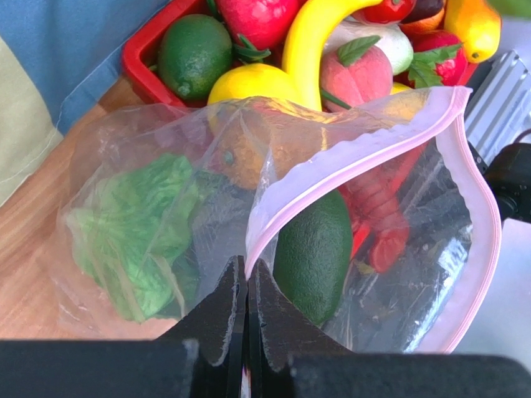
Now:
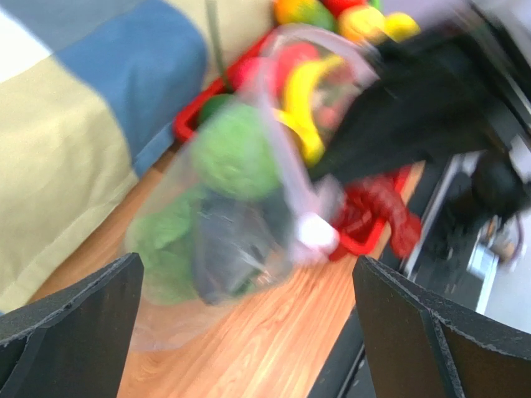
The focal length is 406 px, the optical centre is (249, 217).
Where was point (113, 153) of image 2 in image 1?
[20, 113]
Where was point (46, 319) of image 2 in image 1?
on the gripper
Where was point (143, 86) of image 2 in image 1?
[71, 7]
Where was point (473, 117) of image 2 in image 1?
moved
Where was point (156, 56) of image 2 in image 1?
out of view
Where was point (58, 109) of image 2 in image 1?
out of view
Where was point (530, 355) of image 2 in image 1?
on the gripper
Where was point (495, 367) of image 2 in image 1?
on the gripper
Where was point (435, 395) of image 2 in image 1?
on the gripper
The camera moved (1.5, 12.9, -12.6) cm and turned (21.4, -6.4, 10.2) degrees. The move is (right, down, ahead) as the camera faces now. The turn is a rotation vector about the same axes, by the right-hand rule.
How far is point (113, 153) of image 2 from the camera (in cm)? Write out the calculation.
In image 1: (20, 113)
Lens distortion: small
Without the rotation = (20, 113) rotated by (-21.4, 6.4, -10.2) degrees = (77, 304)
Parallax in y = 304 - 153 = 151 px
Pixels from centre = 304 - 217 = 87 px
Depth = (focal length * move down - pixels from centre * move ahead) / parallax = (406 * 12.9 - 87 * (-12.6)) / 151 = (5237.4 - (-1096.2)) / 151 = 6333.6 / 151 = 41.9 cm
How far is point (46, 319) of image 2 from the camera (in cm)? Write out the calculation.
In image 1: it moves with the camera, so can't triangulate
Depth: about 8.6 cm
